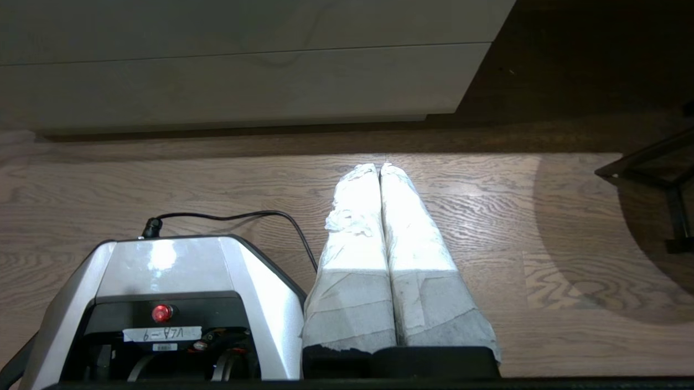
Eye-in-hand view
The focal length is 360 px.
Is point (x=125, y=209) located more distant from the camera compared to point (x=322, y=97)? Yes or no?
Yes
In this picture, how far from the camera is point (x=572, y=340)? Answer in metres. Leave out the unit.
0.764
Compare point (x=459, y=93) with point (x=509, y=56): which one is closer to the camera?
point (x=459, y=93)
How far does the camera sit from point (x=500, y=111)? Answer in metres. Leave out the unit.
0.886
